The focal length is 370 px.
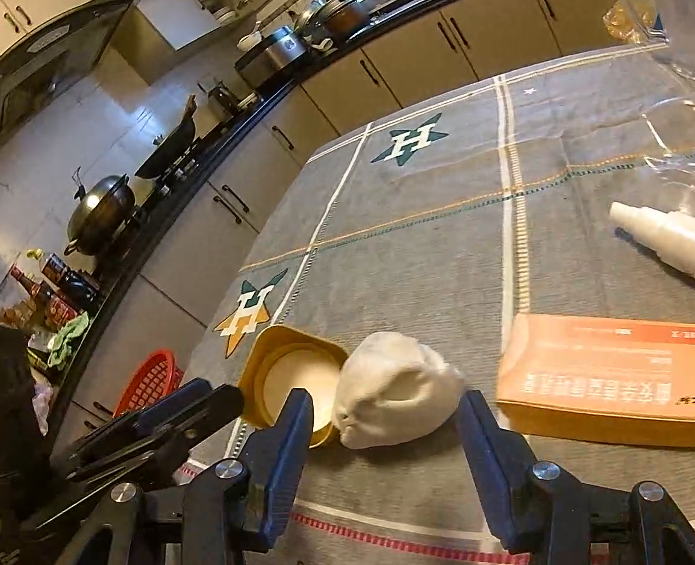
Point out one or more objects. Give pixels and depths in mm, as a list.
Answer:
- white wad [395, 397]: 151 mm
- white bottle [688, 250]: 123 mm
- orange box [615, 382]: 114 mm

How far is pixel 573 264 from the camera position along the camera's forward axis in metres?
0.187

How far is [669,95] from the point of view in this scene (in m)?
0.209

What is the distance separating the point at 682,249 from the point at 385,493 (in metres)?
0.200

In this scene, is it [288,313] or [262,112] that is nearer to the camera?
[288,313]

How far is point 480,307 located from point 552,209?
90 millimetres

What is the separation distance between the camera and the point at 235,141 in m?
1.225

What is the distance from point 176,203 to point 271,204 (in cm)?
38.7

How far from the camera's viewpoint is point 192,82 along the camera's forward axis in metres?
1.692

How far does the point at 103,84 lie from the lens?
128.4 cm

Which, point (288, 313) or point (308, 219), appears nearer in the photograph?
point (288, 313)

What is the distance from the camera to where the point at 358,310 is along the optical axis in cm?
27.7

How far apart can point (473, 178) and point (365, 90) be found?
4.575 feet

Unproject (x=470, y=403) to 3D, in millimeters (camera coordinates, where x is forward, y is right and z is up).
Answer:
(105, 37, -37)

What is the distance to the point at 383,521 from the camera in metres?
0.158

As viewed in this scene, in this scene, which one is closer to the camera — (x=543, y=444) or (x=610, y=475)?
(x=610, y=475)

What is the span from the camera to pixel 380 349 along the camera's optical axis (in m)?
0.169

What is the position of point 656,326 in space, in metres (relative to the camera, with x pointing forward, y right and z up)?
(0.115, 0.129, -0.017)
